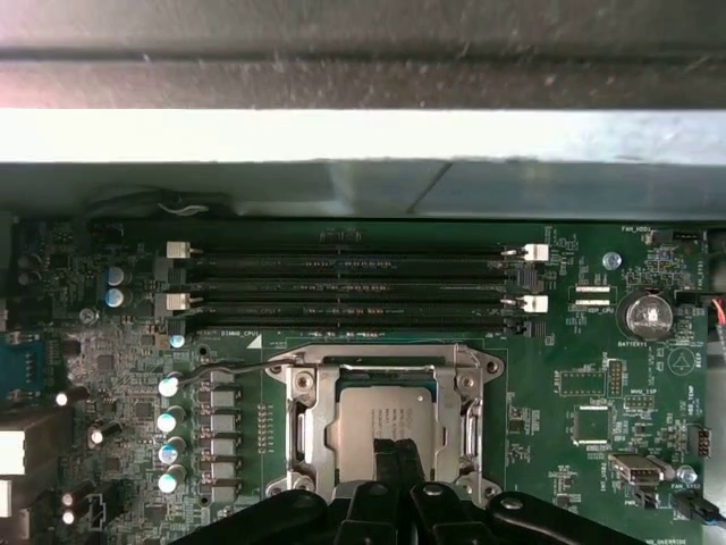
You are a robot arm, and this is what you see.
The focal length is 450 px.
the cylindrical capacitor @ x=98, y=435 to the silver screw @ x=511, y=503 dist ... 16.5 cm
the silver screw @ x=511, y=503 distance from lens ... 10.5 cm
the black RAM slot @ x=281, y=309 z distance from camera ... 19.3 cm
